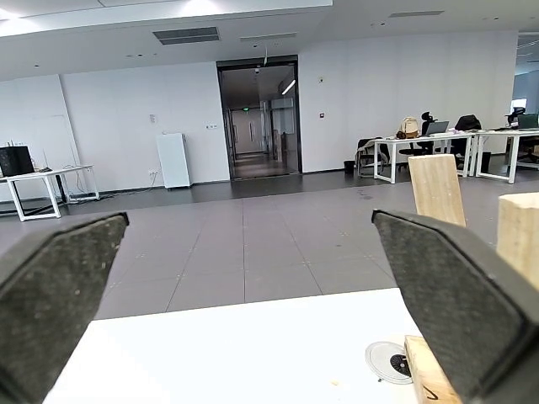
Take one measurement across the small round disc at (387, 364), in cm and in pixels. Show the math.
Actual span ~ 5.6 cm
Edge pixels: (382, 341), (391, 383)
Span in pixels = sqrt((391 - 382)**2 + (383 - 341)**2) = 43 px
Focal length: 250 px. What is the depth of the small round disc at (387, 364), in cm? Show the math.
Depth = focal length * actual span / span in pixels = 250 * 5.6 / 43 = 32.6 cm
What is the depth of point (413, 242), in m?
0.073
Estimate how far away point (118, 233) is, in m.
0.090
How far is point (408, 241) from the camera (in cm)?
7.5
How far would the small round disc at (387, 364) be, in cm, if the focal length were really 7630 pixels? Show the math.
Depth = focal length * actual span / span in pixels = 7630 * 5.6 / 43 = 993.7 cm
